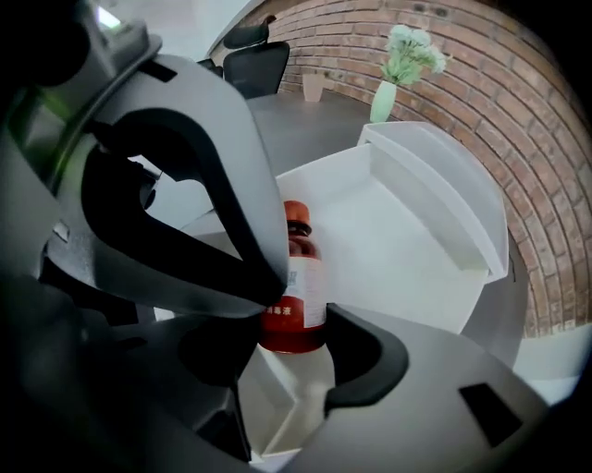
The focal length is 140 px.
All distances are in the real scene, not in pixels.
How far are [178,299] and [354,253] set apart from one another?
140mm

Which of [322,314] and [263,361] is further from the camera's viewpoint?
[263,361]

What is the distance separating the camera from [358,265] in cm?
12.6

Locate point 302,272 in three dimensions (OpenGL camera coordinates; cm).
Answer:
(0.4, -1.8, -6.8)

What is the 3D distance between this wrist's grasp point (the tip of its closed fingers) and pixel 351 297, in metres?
0.058

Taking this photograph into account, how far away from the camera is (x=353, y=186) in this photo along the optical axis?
0.157m

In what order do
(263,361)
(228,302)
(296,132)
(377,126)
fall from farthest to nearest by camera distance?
(296,132), (377,126), (263,361), (228,302)

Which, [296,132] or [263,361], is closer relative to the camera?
[263,361]

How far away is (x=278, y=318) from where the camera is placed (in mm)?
59

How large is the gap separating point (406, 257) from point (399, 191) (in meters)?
0.078

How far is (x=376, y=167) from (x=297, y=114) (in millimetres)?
350

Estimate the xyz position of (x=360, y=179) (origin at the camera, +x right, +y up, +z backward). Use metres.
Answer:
(0.080, 0.069, -0.156)

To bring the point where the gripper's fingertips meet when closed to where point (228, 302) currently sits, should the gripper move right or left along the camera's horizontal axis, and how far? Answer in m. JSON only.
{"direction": "left", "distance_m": 0.027}

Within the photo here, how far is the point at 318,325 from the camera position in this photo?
6.4 centimetres

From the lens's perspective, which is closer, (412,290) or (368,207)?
(412,290)

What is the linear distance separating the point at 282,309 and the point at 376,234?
125 mm

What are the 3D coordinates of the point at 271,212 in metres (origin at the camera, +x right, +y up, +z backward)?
(-0.012, 0.012, -0.068)

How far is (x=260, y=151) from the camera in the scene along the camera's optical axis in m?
0.061

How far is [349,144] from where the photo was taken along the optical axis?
0.816 ft

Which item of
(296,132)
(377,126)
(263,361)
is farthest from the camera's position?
(296,132)

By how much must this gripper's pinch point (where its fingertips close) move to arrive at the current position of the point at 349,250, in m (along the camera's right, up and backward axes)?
(0.060, 0.038, -0.026)

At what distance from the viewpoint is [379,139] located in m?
0.112

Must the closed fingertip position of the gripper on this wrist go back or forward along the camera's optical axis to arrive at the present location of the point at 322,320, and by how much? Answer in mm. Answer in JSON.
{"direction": "back", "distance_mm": 40}

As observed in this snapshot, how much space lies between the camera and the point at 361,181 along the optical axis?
0.158 metres

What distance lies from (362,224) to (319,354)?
131mm

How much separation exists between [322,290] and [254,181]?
65 millimetres

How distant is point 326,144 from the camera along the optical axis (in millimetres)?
247
